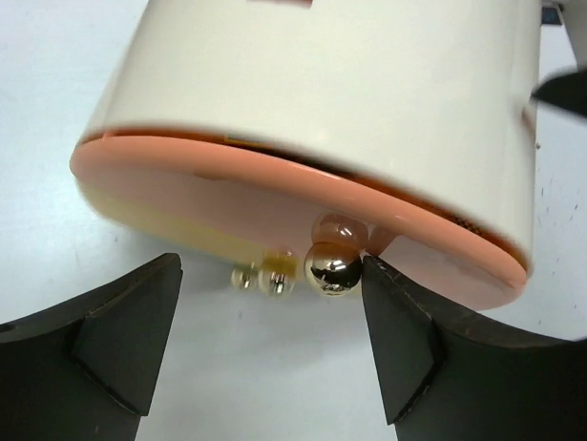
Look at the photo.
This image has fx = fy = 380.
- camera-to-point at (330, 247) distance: 14.6 centimetres
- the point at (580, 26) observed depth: 65.9 centimetres
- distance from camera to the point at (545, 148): 53.5 centimetres
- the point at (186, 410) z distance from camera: 30.9 centimetres
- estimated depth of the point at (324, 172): 11.9 centimetres
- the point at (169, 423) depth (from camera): 30.3 centimetres
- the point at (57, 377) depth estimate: 7.0 centimetres
